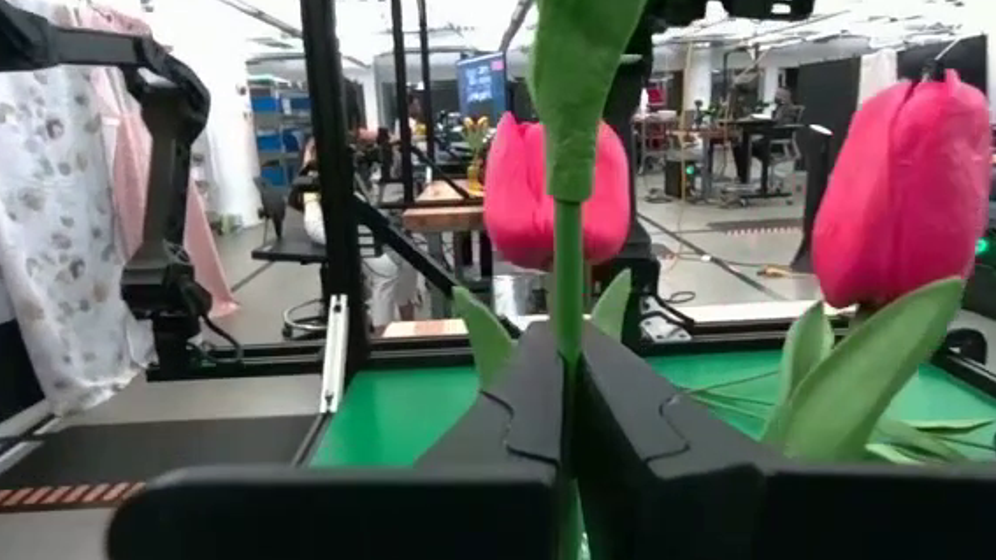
How long is the red flower at 905,204 at its longest point? I need it in mm. Return JSON.
Answer: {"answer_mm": 39}
From where this photo was taken, how far away is the green leaf at 490,343? I need it in mm. Return JSON.
Answer: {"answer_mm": 143}
Give me the range from the camera to the red flower at 905,204. I need it in mm. Return JSON.
Answer: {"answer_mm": 98}
